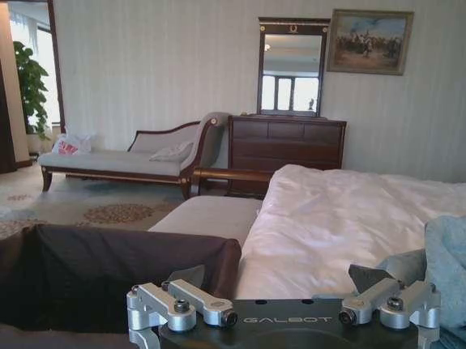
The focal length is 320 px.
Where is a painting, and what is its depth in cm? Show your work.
Location: (369, 40)
Opposite edges: (331, 39), (408, 44)
Span in the image = √((408 - 331)² + (44 - 39)²) = 77 px
Physical span ≈ 79.0 cm
Distance from the camera = focal length · physical span / span in the image = 320 · 79.0 / 77 = 328.3 cm
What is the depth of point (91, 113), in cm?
377.8
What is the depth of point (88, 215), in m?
2.651
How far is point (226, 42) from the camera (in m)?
3.446
